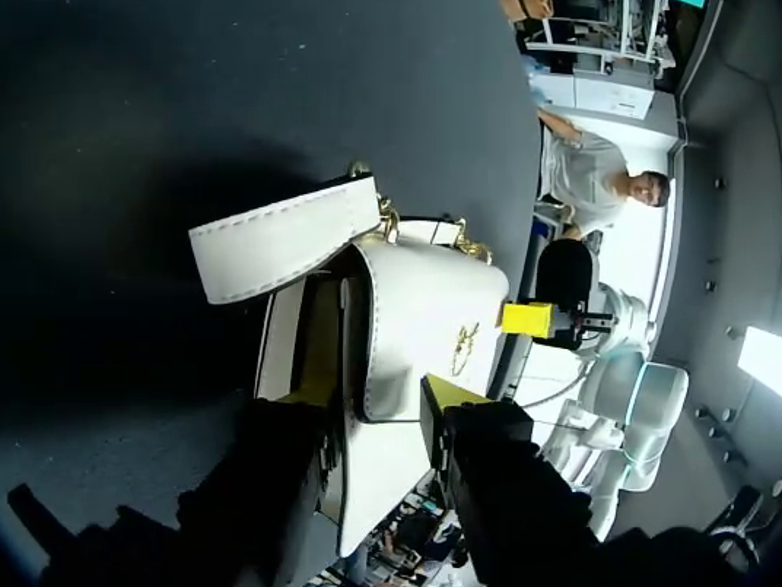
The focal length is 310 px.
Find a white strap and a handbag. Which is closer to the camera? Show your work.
White strap: pixel (248, 254), depth ≈ 6.0 cm
Handbag: pixel (385, 300), depth ≈ 10.1 cm
Compare the depths: 6.0 < 10.1
Closer to the camera: white strap
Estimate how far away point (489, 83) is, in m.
0.268
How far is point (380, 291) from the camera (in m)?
0.098
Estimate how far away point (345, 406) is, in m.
0.088
